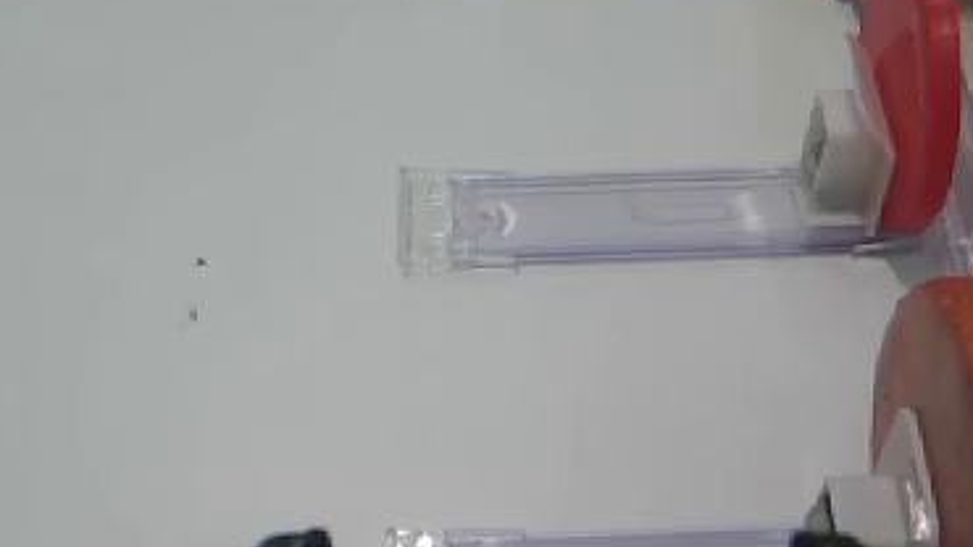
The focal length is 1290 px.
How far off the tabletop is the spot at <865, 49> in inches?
1.8 inches
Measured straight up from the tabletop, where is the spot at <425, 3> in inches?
0.0 inches
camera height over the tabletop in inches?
12.5 inches
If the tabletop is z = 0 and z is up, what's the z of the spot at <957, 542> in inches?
2.6 inches
